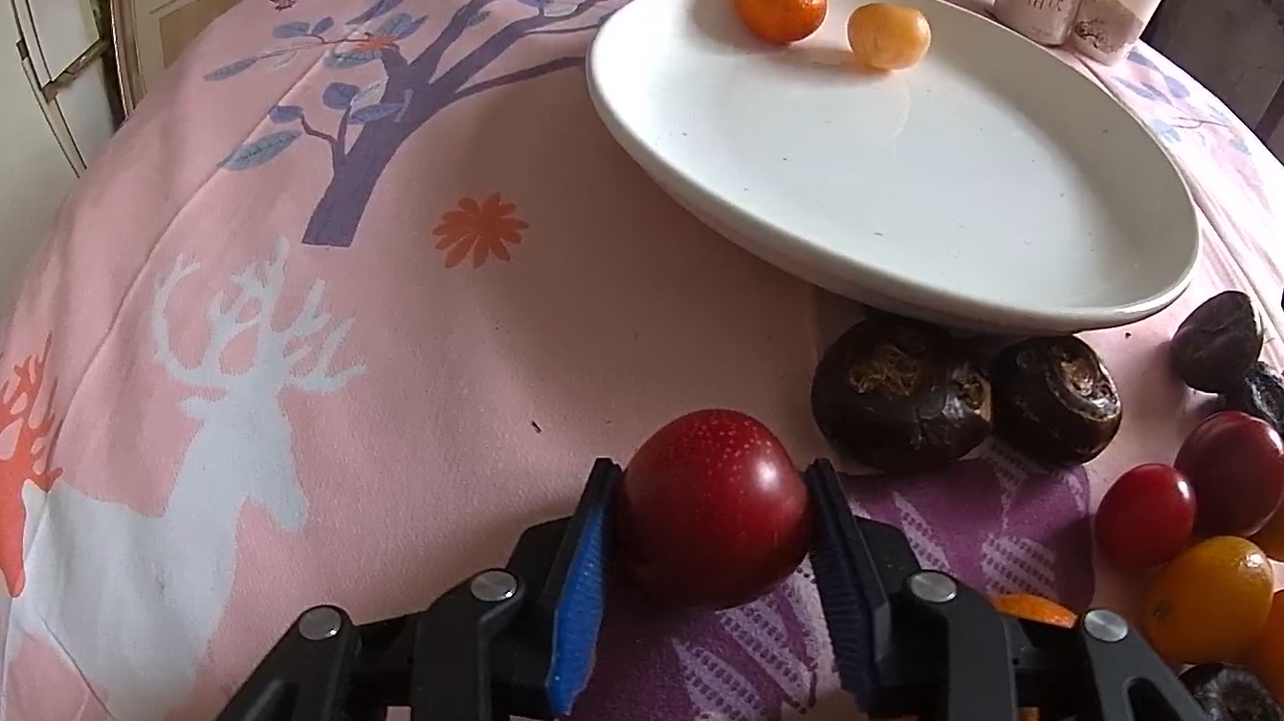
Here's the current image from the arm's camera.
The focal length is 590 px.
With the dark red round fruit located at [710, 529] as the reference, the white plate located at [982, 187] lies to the right in the picture.
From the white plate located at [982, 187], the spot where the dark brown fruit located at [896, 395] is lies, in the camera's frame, 0.064 meters to the left, 0.072 meters down and 0.079 meters back.
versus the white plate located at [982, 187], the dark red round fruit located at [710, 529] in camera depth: closer
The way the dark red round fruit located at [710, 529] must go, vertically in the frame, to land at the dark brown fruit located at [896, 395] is up.
